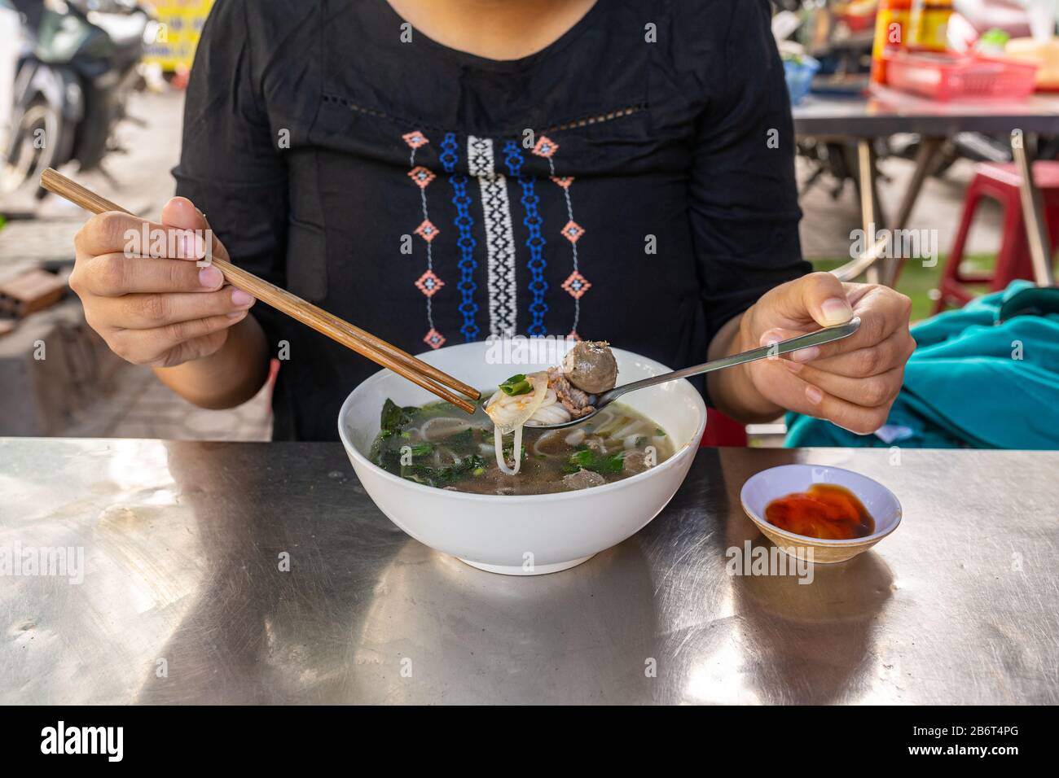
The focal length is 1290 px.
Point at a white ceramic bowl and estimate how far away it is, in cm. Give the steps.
Position in the image: (535, 513)
Edge pixels: (353, 469), (684, 475)
Span in the image = sqrt((684 - 353)**2 + (475 - 469)**2) = 331 px
Real span ~ 15.6 cm
Distance = focal length * real span / span in the image = 1290 * 15.6 / 331 = 60.8 cm
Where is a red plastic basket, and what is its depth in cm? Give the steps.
Position in the image: (960, 75)
Edge pixels: (886, 70), (1034, 81)
Span in the image = sqrt((1034 - 886)**2 + (81 - 70)**2) = 148 px
Real span ~ 20.2 cm
Distance = focal length * real span / span in the image = 1290 * 20.2 / 148 = 176.1 cm
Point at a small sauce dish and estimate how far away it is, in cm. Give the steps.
Position in the image: (801, 484)
Edge pixels: (740, 496), (900, 522)
Span in the image = sqrt((900 - 740)**2 + (522 - 496)**2) = 162 px
Real span ~ 8.6 cm
Distance = focal length * real span / span in the image = 1290 * 8.6 / 162 = 68.5 cm
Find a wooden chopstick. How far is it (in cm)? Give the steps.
Position in the image: (297, 307)
Edge pixels: (41, 177), (476, 399)
Span in the image = sqrt((476 - 41)**2 + (399 - 177)**2) = 488 px
Real span ~ 25.2 cm
Distance = focal length * real span / span in the image = 1290 * 25.2 / 488 = 66.6 cm
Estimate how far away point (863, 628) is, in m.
0.614
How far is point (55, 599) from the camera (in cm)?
63.5
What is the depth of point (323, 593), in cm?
64.0
